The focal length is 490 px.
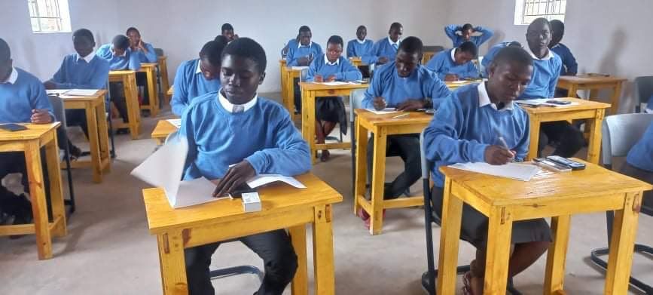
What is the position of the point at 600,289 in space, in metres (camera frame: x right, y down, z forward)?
(1.36, 0.70, 2.41)

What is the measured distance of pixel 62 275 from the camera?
101 inches

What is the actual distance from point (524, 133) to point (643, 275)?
111cm

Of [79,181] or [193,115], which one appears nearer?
[193,115]

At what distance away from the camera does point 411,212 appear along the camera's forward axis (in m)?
3.39

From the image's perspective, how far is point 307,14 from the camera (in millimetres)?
9391

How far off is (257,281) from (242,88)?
1.11 meters

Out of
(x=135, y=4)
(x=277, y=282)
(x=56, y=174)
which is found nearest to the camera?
(x=277, y=282)

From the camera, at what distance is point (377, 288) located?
2412 mm

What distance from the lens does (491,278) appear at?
1.70 meters

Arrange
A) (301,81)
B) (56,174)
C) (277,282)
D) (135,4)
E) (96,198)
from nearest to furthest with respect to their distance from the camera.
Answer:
(277,282), (56,174), (96,198), (301,81), (135,4)

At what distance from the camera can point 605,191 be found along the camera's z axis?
1.67 meters

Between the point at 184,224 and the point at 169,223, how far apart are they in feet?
0.14

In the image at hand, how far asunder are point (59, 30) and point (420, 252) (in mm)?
6355

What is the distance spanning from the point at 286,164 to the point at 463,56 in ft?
13.0

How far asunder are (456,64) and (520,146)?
11.0 feet

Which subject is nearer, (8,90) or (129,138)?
(8,90)

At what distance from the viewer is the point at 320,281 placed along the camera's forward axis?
1.67 metres

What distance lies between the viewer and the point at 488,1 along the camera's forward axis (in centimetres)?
815

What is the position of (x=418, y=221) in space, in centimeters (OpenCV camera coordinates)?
(61, 49, 324)

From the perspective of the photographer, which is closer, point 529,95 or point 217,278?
point 217,278

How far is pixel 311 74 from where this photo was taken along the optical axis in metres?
5.47

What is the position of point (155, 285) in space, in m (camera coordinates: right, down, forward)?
(-0.86, 0.69, 2.44)
